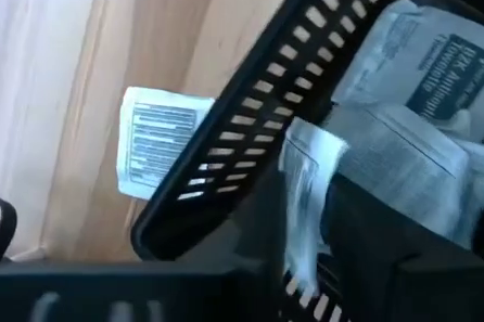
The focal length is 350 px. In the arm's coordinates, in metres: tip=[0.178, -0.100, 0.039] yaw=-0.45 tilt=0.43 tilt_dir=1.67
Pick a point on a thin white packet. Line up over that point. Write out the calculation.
Thin white packet: pixel (313, 150)
Spot straight below the gripper: (308, 191)
Error right in the image ≈ 0.001 m
Error up in the image ≈ 0.013 m
Image right, in the arm's axes = (cos(yaw), sin(yaw)) = (cos(-0.45), sin(-0.45)) = (0.900, -0.435)
Image up, in the arm's axes = (-sin(yaw), cos(yaw)) = (0.435, 0.900)
Move = error right × image right + error up × image up = 0.001 × (0.900, -0.435) + 0.013 × (0.435, 0.900) = (0.007, 0.011) m
New position = tip + move = (0.178, -0.100) + (0.007, 0.011) = (0.185, -0.089) m
Distance to move = √(0.007² + 0.011²) = 0.013 m
Already lined up (within 0.02 m)? 0.013 < 0.02, so yes
